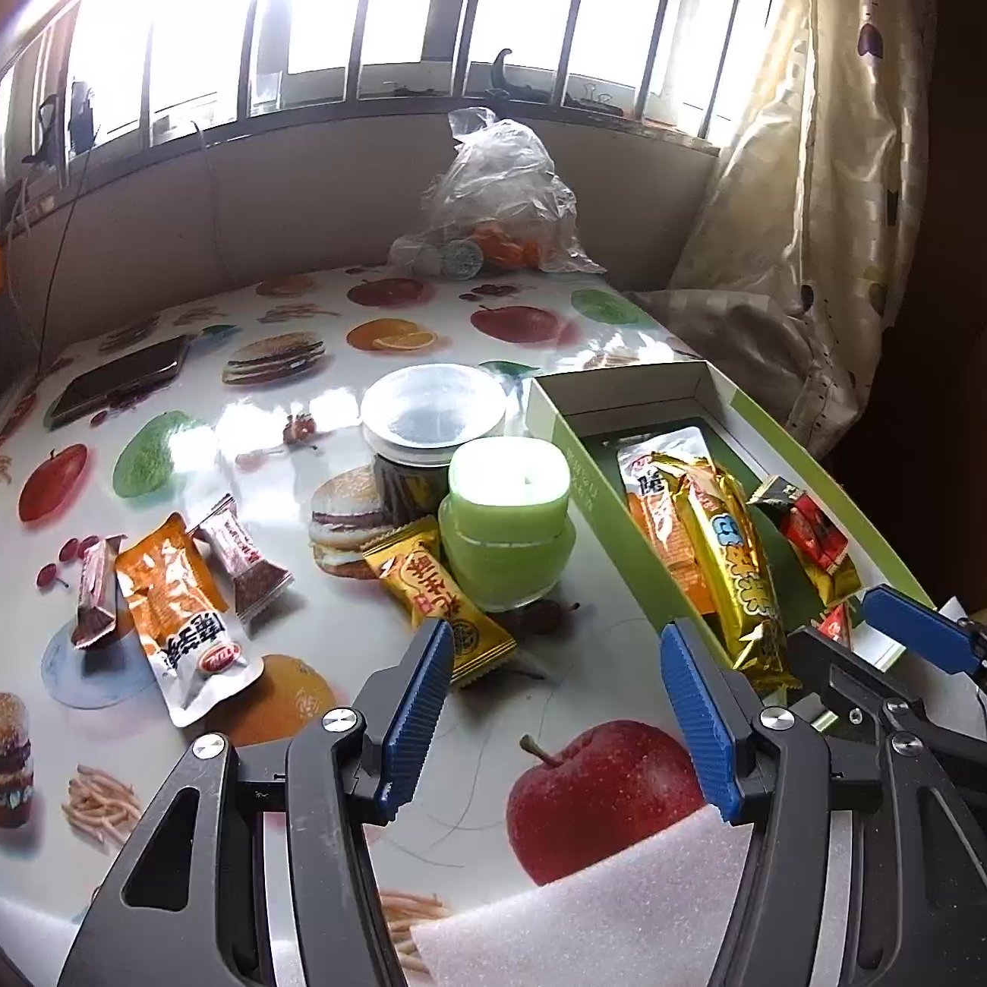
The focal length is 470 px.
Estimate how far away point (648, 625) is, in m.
0.215
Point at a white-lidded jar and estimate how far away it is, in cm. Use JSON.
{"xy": [430, 414], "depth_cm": 20.4}
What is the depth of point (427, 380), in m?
0.220
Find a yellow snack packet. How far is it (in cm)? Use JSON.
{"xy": [435, 593], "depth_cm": 18.8}
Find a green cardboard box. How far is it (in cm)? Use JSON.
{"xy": [601, 486], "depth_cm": 22.5}
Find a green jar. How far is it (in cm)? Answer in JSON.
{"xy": [507, 523], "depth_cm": 16.9}
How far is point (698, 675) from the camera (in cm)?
9.2
